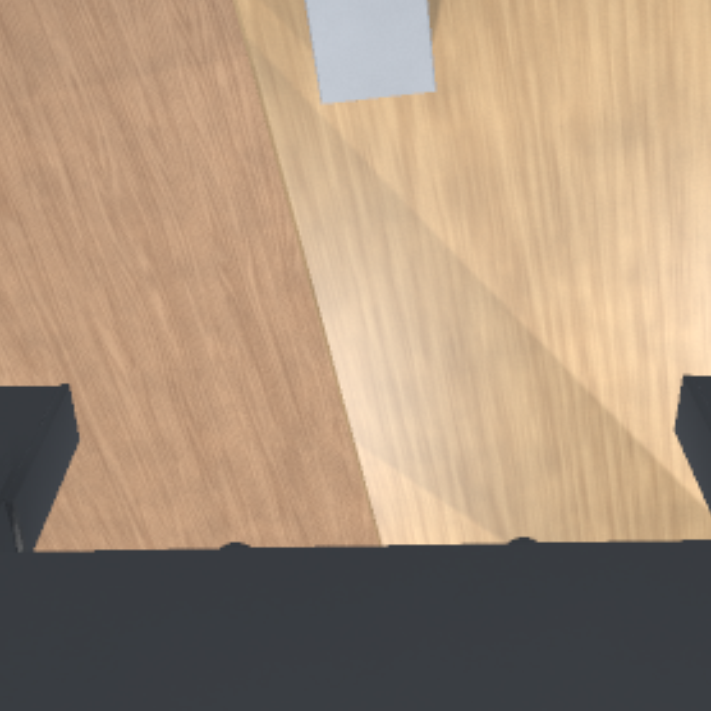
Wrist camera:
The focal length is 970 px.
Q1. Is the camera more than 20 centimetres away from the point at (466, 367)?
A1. Yes

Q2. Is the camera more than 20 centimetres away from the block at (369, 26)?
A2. Yes

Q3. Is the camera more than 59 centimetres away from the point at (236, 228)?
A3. Yes

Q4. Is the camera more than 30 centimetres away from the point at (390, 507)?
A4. Yes

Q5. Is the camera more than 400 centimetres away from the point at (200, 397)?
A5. No

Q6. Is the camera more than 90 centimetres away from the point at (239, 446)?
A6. Yes

